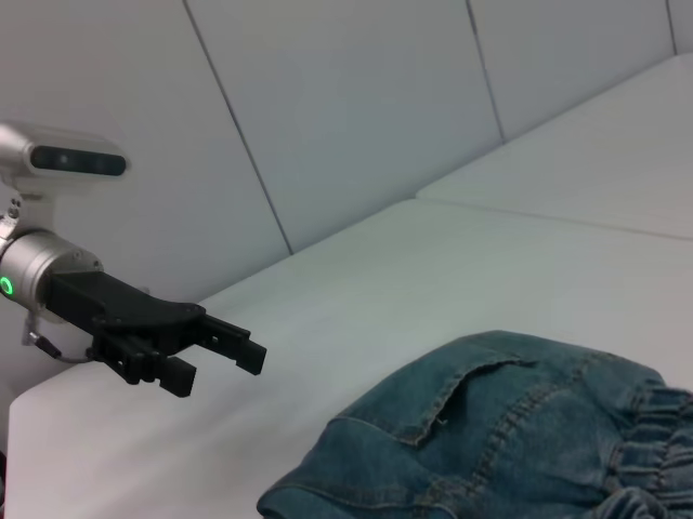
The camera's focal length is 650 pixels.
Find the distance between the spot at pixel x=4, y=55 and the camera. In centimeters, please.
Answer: 73.7 cm
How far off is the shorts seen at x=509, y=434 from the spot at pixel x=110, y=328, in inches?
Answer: 10.2 in
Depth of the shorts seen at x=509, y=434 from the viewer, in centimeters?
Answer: 38.3 cm
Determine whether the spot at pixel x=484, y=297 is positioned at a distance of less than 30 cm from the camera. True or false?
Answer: false
